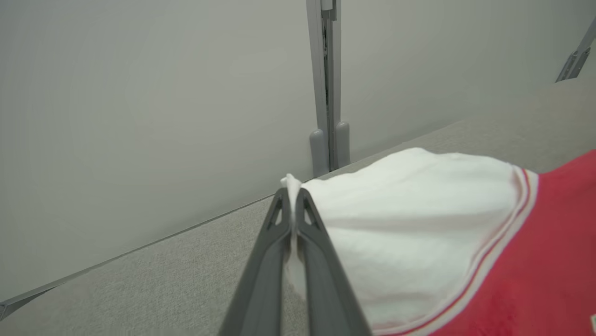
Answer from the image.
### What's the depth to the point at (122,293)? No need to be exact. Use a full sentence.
The estimated depth of the point at (122,293) from the camera is 20cm.

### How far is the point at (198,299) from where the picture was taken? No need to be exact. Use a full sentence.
The z-distance from the camera to the point at (198,299) is 19cm.

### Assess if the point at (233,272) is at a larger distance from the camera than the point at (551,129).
no

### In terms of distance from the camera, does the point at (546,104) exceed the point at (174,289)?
yes

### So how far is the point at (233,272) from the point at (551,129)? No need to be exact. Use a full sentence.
Measured point to point, the point at (233,272) and the point at (551,129) are 46cm apart.

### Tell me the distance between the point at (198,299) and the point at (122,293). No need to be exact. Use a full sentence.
As the crow flies, the point at (198,299) to the point at (122,293) is 8cm.

